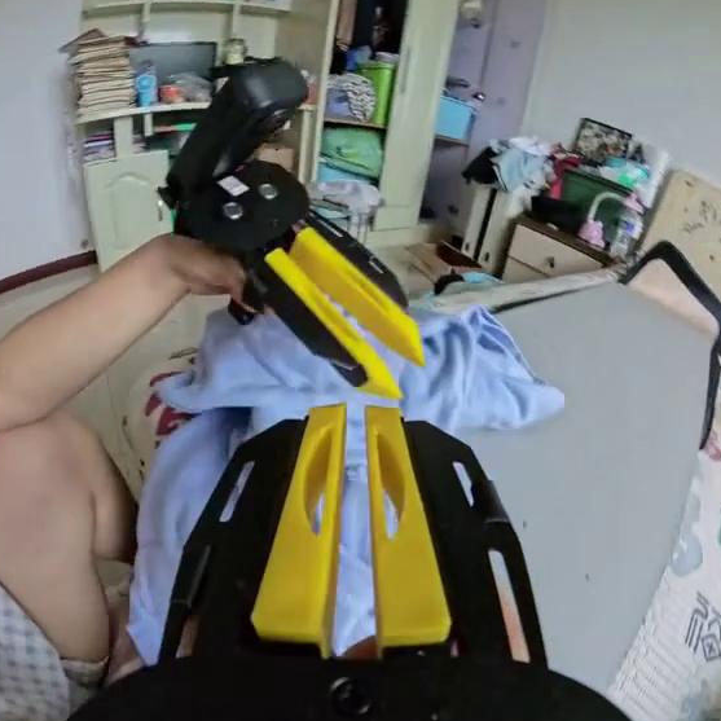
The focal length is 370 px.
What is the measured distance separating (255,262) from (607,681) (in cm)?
41.3

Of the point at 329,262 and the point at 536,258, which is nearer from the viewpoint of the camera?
the point at 329,262

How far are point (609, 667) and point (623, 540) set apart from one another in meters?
0.147

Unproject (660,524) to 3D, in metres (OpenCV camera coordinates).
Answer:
(0.365, 0.182, 0.322)

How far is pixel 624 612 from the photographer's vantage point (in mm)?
238

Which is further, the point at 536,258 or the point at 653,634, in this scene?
the point at 536,258

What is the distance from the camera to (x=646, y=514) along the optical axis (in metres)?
0.335

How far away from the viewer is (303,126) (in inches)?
73.69

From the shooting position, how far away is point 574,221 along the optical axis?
171.2 centimetres

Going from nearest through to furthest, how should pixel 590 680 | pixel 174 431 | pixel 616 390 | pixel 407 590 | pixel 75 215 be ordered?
pixel 407 590 → pixel 590 680 → pixel 174 431 → pixel 616 390 → pixel 75 215

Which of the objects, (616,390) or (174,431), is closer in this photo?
(174,431)

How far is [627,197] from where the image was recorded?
148.1 centimetres

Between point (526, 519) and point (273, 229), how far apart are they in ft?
1.103

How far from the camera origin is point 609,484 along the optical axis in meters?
0.370

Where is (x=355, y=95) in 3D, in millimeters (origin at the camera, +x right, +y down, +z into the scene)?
(-29, -1593, 1910)

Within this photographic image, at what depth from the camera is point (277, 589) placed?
0.059 metres

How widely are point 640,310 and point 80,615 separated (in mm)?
1570

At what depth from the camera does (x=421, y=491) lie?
8.4 cm

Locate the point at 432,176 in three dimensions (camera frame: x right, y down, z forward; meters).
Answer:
(0.563, -1.463, 2.716)

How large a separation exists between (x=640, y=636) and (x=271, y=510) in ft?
1.270

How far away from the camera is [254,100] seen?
5.38 inches

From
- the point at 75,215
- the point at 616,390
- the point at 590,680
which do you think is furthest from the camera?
the point at 75,215

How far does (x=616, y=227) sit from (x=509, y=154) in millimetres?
685
